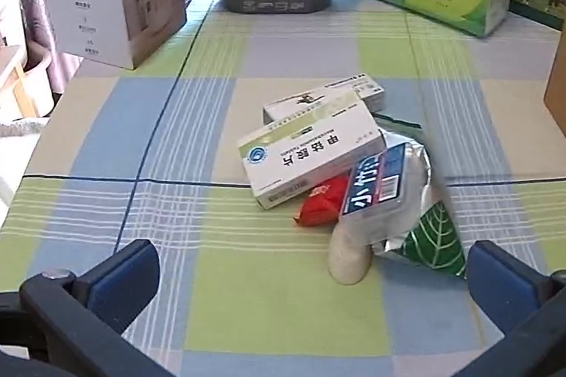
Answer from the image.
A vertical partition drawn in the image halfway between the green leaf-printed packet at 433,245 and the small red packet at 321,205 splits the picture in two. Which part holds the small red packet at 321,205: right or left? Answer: left
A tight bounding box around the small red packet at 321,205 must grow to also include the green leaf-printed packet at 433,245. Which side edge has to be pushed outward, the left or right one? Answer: right
